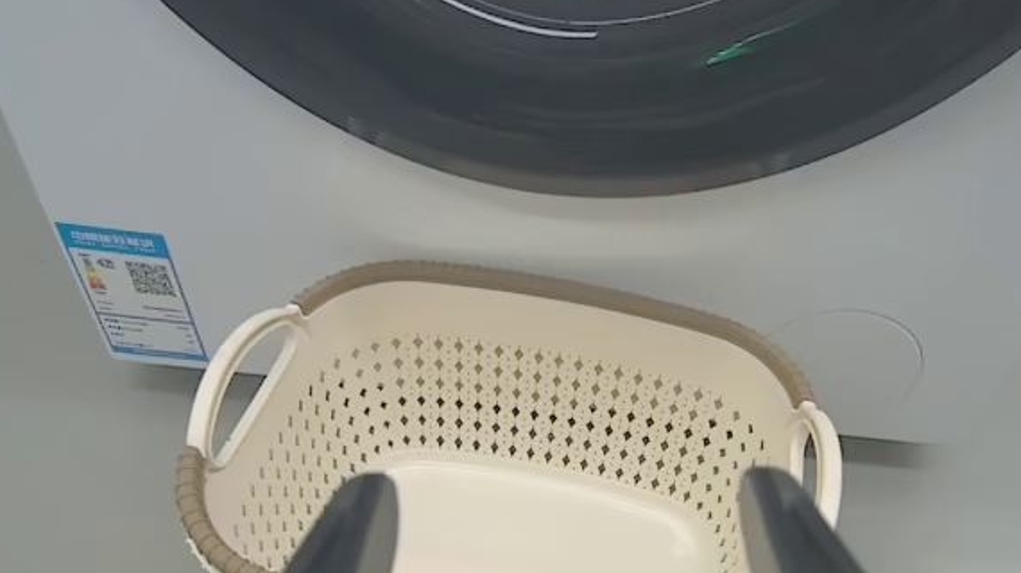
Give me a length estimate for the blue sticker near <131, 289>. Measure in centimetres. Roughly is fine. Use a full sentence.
Measured along its longest side, the blue sticker near <131, 289> is about 9 centimetres.

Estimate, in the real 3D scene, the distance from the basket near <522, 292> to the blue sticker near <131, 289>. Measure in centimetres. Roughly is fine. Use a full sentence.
Measured in 3D, the distance from the basket near <522, 292> to the blue sticker near <131, 289> is 21 centimetres.

